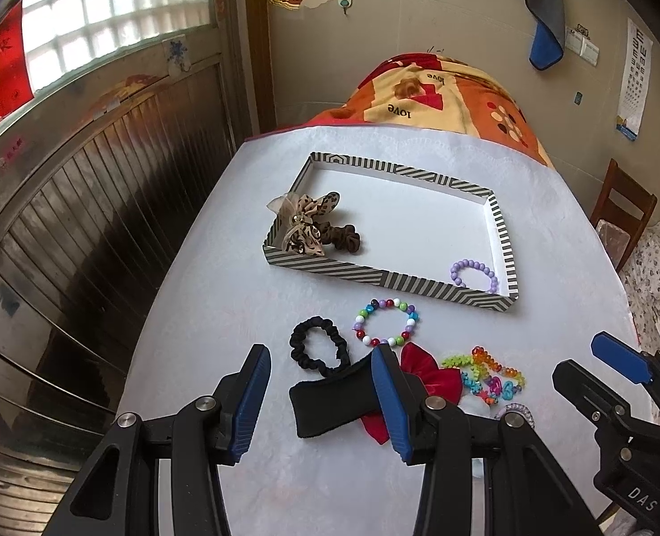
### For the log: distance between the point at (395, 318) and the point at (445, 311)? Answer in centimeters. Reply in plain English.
The straight-line distance between the point at (395, 318) and the point at (445, 311) is 6.7 cm.

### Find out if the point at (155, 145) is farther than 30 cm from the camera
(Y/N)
Y

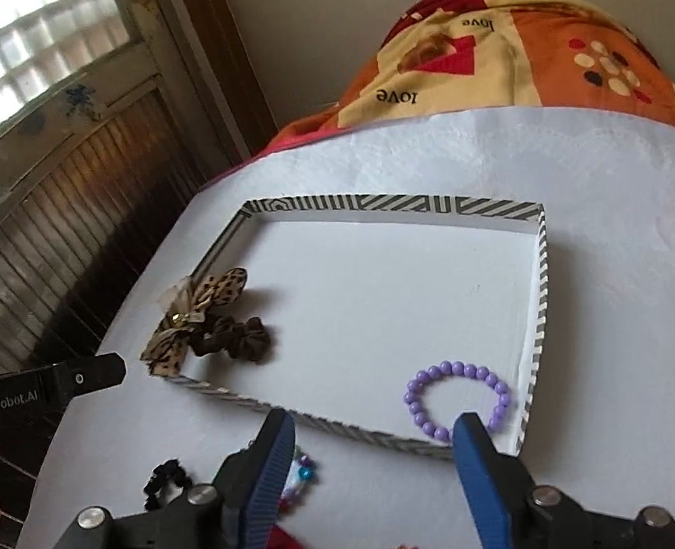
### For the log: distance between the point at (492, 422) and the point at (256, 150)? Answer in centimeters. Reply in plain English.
The straight-line distance between the point at (492, 422) and the point at (256, 150) is 78.6 cm.

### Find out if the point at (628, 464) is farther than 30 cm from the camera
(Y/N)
N

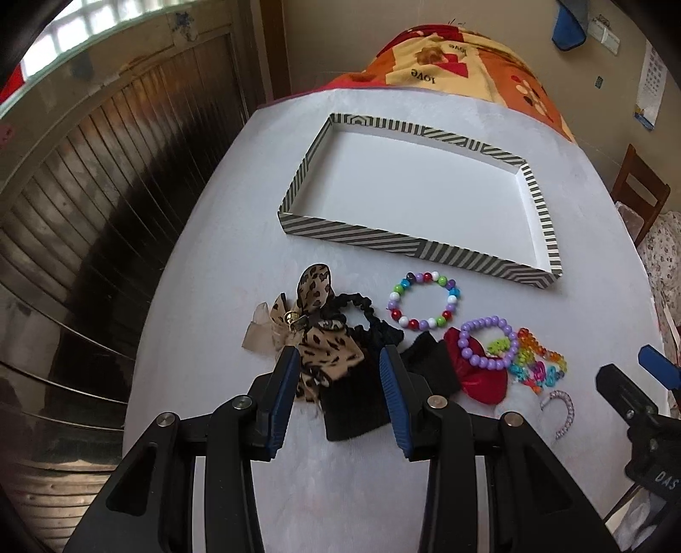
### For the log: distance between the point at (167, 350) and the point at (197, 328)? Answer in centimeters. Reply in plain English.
The straight-line distance between the point at (167, 350) and the point at (197, 328) is 4.2 cm.

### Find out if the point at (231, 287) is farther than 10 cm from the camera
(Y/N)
Y

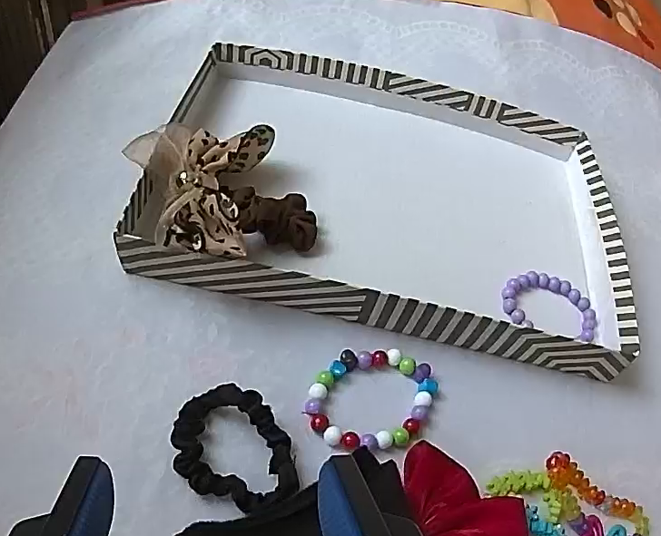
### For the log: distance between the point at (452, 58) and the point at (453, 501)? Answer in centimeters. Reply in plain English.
The straight-line distance between the point at (452, 58) and the point at (453, 501) is 40.1 cm.

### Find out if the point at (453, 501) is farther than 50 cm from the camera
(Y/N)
N

